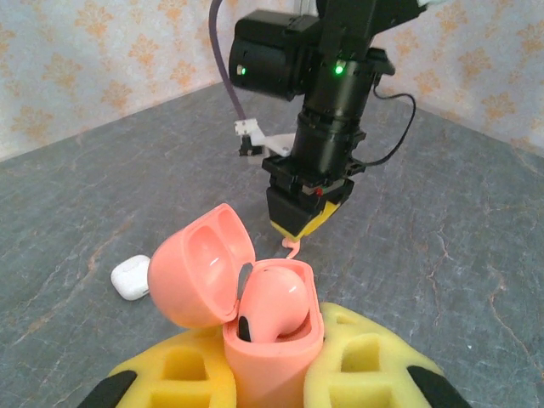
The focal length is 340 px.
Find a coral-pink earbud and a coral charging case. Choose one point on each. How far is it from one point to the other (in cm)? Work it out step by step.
Coral-pink earbud: at (274, 303), depth ≈ 6.8 cm
Coral charging case: at (195, 267), depth ≈ 6.6 cm
Offset in the image plane ≈ 1.8 cm
Depth offset = 6.8 - 6.6 = 0.2 cm
Total distance = √(offset in the image plane² + depth offset²) = √(1.8² + 0.2²) = 1.8 cm
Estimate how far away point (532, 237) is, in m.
0.44
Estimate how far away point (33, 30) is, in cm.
46.9
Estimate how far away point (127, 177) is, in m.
0.49
